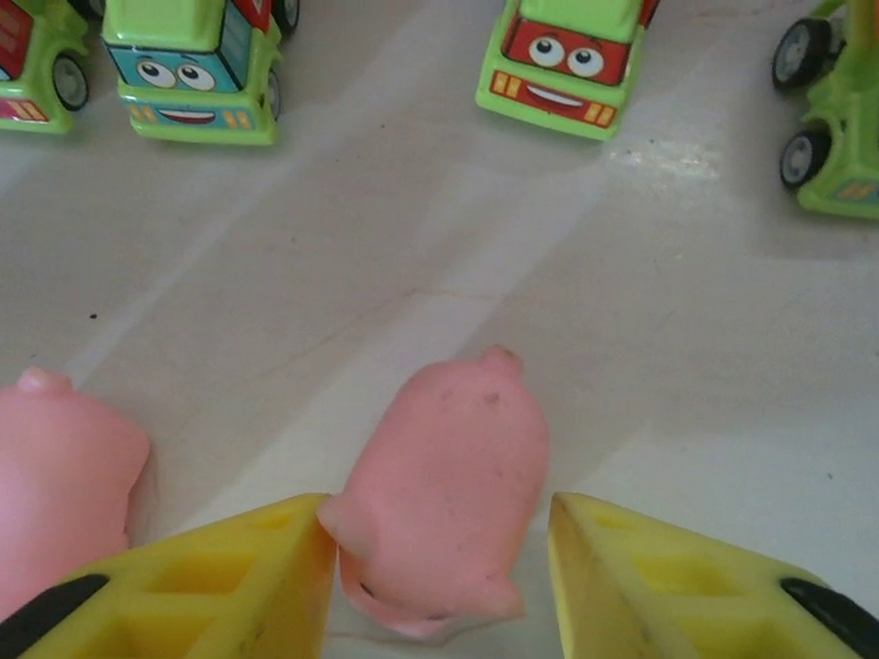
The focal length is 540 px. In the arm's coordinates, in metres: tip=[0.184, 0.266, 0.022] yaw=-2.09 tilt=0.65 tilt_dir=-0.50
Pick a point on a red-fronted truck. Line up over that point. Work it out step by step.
Red-fronted truck: pixel (570, 56)
Where the gripper would land: (444, 522)
Error right in the picture ≈ 0.022 m
Error up in the picture ≈ 0.082 m
Picture right, in the arm's axes = (cos(yaw), sin(yaw)) = (cos(-2.09), sin(-2.09)) = (-0.496, -0.868)
Picture up, in the arm's axes = (-sin(yaw), cos(yaw)) = (0.868, -0.496)
Move = error right × picture right + error up × picture up = 0.022 × (-0.496, -0.868) + 0.082 × (0.868, -0.496) = (0.060, -0.060) m
Goal = tip + move = (0.184, 0.266) + (0.060, -0.060) = (0.244, 0.206) m
Distance to move = √(0.060² + (-0.060)²) = 0.085 m
Lined up to begin with (within 0.02 m)? 0.085 ≥ 0.02, so no
